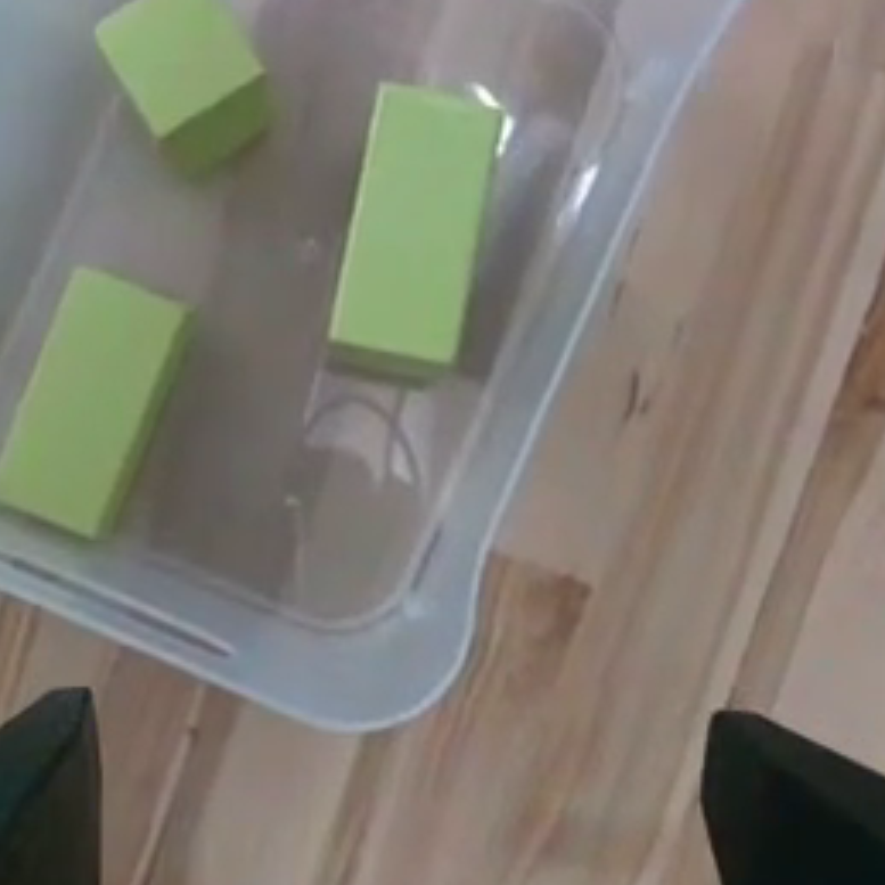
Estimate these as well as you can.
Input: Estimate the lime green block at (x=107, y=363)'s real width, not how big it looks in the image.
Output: 0.031m.
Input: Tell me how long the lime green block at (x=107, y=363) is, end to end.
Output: 0.060m.
